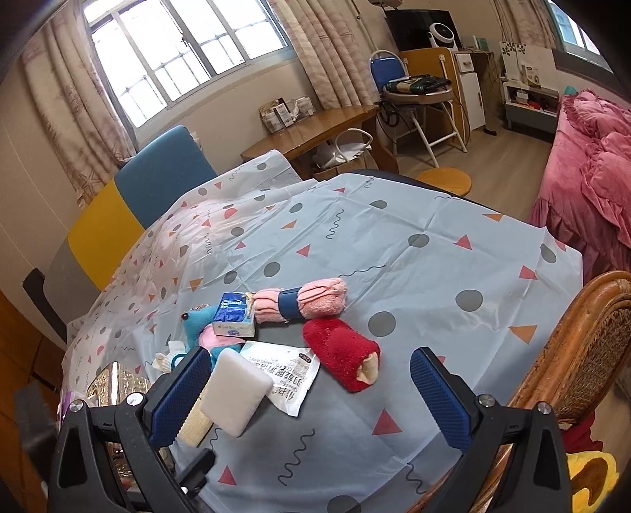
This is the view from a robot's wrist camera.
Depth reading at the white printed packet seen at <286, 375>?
23.4 cm

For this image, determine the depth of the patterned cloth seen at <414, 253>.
30.3 cm

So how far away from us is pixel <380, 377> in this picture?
22.1 cm

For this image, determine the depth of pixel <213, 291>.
44.0 cm

